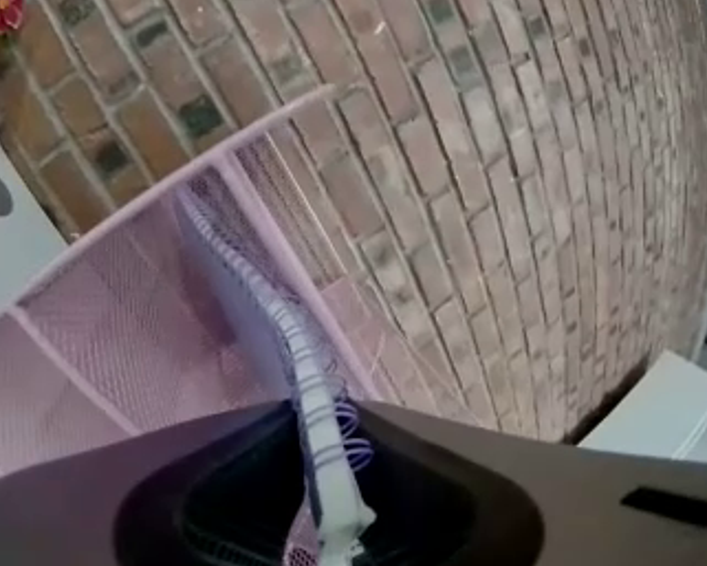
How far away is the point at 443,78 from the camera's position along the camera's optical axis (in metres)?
0.402

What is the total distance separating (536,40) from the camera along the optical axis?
424mm

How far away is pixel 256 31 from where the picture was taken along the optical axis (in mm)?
302

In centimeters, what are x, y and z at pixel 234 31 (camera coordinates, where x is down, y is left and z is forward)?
(-28.3, 13.0, 29.4)

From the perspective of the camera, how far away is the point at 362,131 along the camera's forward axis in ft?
1.299

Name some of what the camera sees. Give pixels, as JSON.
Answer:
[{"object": "organizer", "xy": [56, 355]}, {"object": "notebook", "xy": [269, 298]}]

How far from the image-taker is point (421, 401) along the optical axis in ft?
2.143

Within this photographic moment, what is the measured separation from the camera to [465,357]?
643 millimetres

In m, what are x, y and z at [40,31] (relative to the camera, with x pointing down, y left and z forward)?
(-0.273, 0.348, 0.210)

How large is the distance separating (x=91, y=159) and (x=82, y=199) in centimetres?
5.0

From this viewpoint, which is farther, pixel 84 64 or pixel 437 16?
pixel 437 16

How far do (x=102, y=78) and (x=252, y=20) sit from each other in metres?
0.186

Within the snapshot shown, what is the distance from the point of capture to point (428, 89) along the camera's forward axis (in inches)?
15.80

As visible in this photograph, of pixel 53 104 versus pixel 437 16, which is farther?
pixel 437 16

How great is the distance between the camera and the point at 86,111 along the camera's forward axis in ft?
0.891

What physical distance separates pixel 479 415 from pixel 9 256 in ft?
2.873

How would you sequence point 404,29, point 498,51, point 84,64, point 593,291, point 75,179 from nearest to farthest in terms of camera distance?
point 84,64 < point 75,179 < point 404,29 < point 498,51 < point 593,291

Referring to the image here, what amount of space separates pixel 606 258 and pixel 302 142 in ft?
2.485
